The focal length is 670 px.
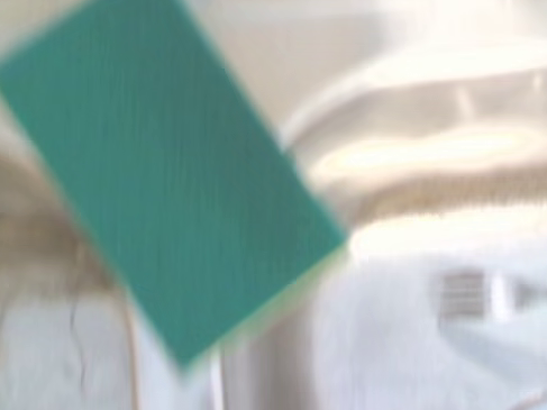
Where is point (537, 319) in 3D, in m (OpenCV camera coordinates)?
(0.150, 0.065, 0.379)

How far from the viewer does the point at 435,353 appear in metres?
0.38

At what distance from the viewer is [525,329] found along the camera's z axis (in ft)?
1.24

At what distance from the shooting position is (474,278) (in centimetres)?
38.0

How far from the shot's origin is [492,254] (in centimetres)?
38.0

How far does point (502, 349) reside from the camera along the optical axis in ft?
1.25

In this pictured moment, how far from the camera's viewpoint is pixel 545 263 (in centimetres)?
37.9

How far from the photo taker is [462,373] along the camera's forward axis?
0.38m

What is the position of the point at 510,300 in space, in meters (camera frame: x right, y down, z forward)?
(0.135, 0.054, 0.379)

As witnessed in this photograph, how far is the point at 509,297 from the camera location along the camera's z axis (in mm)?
379

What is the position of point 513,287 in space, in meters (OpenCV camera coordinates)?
(0.137, 0.047, 0.379)

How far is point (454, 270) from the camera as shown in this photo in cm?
38.1
